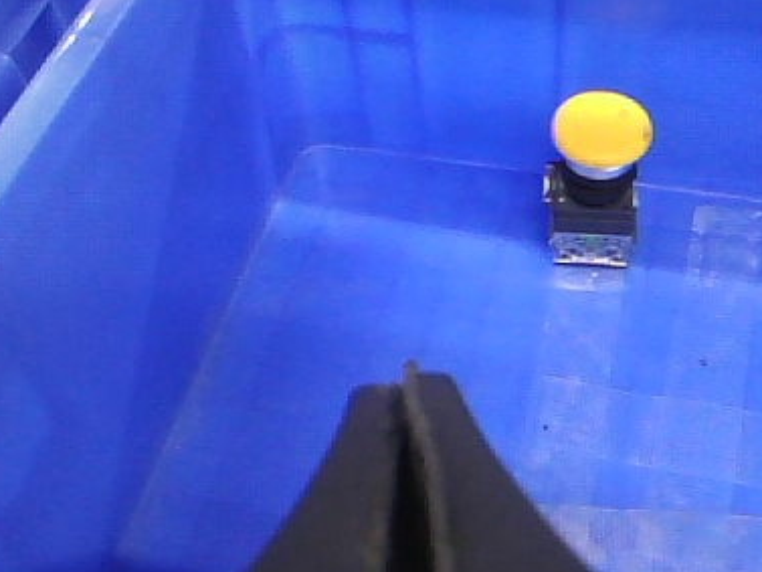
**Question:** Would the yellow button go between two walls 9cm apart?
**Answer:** Yes.

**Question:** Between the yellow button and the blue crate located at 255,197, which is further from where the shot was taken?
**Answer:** The blue crate.

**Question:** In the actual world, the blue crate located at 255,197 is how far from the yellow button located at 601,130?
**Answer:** 15.9cm.

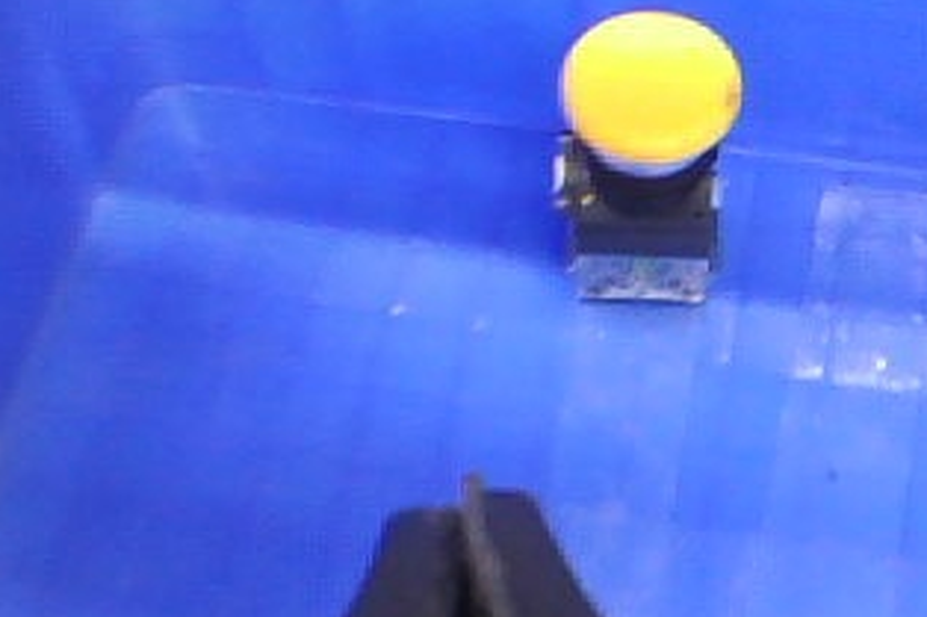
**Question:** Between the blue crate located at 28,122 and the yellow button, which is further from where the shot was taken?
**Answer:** The blue crate.

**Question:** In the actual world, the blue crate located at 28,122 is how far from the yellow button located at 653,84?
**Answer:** 15.3cm.

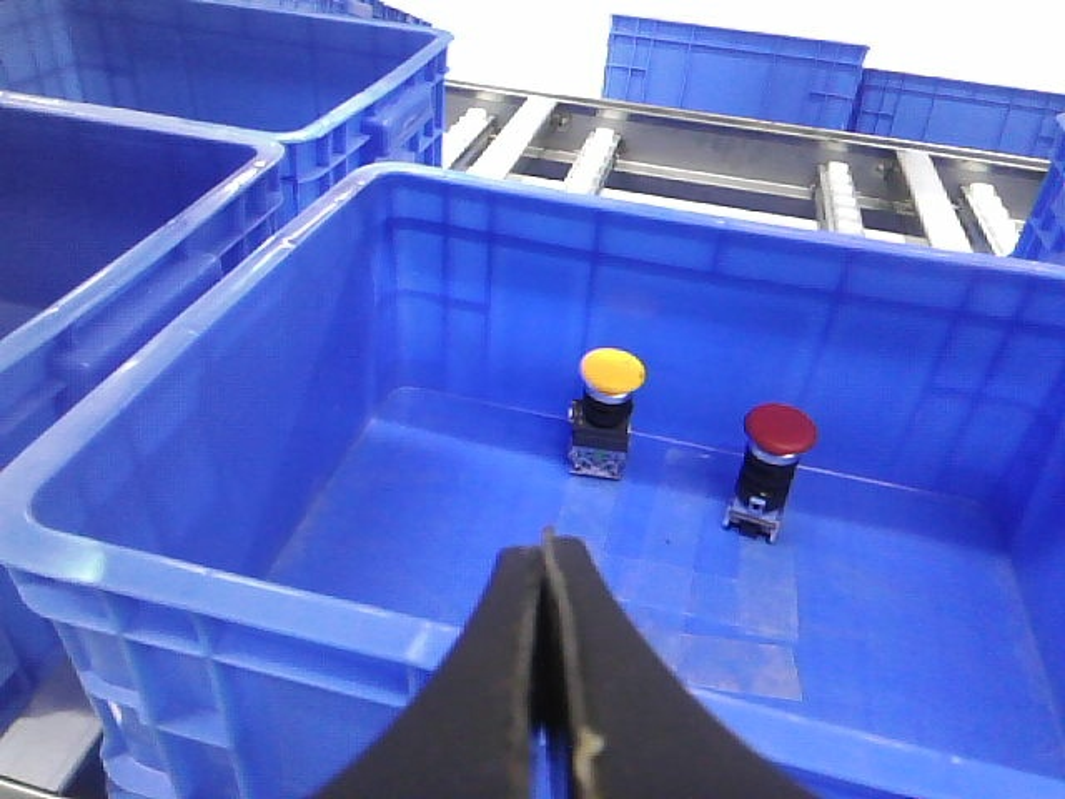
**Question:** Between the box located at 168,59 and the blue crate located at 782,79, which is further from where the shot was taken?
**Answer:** The blue crate.

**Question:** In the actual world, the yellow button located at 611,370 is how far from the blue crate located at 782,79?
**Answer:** 82.5cm.

